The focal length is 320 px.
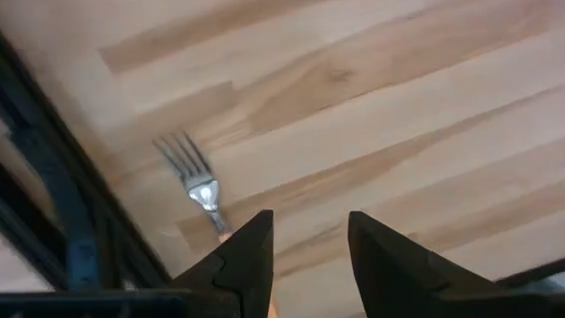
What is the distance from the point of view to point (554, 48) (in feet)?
0.740

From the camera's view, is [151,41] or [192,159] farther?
[192,159]

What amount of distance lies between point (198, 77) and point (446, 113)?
0.588 ft

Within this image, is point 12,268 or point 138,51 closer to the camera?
point 138,51

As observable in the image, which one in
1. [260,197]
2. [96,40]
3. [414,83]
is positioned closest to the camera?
[96,40]

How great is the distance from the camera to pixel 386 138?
24.3 centimetres

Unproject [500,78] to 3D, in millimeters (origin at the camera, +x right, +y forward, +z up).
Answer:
(157, 232, 58)

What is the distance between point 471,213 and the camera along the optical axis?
28.3 centimetres

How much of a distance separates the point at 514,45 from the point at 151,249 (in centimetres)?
31.2

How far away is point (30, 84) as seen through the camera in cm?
19.2

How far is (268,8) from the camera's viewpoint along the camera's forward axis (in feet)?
0.647

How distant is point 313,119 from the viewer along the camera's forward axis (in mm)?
231

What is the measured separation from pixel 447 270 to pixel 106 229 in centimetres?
22.4

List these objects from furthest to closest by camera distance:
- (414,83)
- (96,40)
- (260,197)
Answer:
(260,197) → (414,83) → (96,40)

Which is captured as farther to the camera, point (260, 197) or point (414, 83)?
point (260, 197)

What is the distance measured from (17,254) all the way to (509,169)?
0.391 meters

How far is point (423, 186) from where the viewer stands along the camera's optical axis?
26.5 centimetres

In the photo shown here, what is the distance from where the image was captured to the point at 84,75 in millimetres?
202

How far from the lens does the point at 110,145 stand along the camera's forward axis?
22.3 centimetres

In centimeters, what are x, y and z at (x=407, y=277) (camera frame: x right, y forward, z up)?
(2.6, 6.6, -2.5)

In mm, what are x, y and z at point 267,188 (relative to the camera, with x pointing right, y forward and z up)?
(-12, 251, -23)

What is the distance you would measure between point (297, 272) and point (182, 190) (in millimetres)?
129

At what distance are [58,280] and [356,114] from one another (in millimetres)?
256
